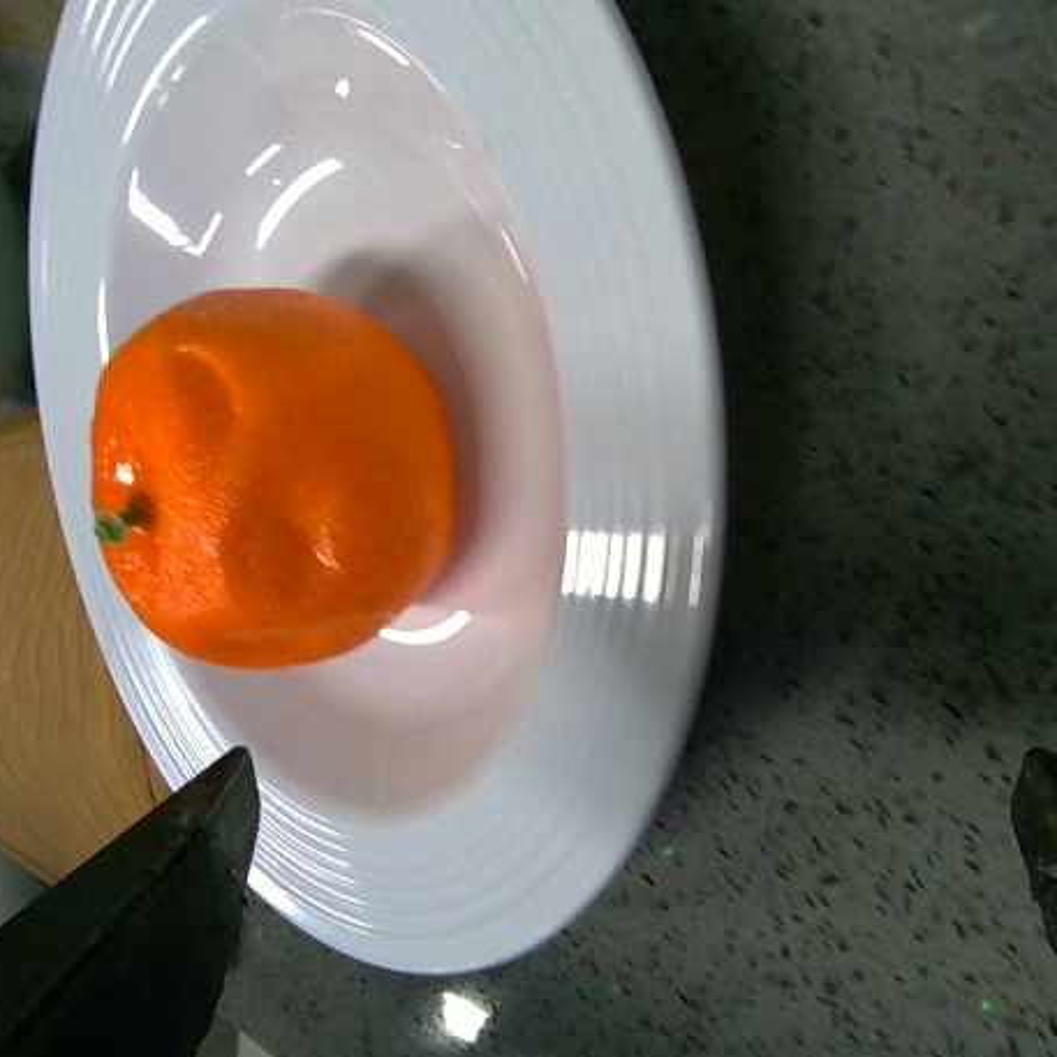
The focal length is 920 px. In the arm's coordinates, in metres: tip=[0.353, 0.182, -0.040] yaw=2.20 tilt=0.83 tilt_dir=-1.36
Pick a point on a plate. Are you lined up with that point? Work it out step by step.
Plate: pixel (459, 167)
Where the gripper would land if lowered straight down: (863, 658)
Error right in the image ≈ -0.074 m
Error up in the image ≈ 0.077 m
Image right, in the arm's axes = (cos(yaw), sin(yaw)) = (cos(2.20), sin(2.20)) = (-0.589, 0.808)
Image up, in the arm's axes = (-sin(yaw), cos(yaw)) = (-0.808, -0.589)
Move = error right * image right + error up * image up = -0.074 * (-0.589, 0.808) + 0.077 * (-0.808, -0.589) = (-0.019, -0.105) m
New position = tip + move = (0.353, 0.182) + (-0.019, -0.105) = (0.334, 0.077) m
Length of the move = sqrt((-0.019)^2 + (-0.105)^2) = 0.107 m
Lined up (within 0.02 m)? 0.107 >= 0.02, so no
